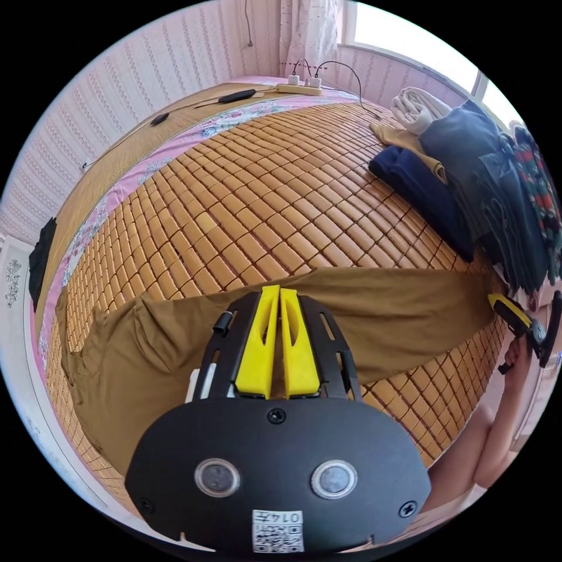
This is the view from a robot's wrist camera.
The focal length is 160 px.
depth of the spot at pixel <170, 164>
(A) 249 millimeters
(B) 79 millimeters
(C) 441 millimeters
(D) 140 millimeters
A
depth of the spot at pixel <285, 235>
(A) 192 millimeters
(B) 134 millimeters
A
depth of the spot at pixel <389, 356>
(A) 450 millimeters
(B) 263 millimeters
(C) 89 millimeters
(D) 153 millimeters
D
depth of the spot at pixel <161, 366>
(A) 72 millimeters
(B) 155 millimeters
B
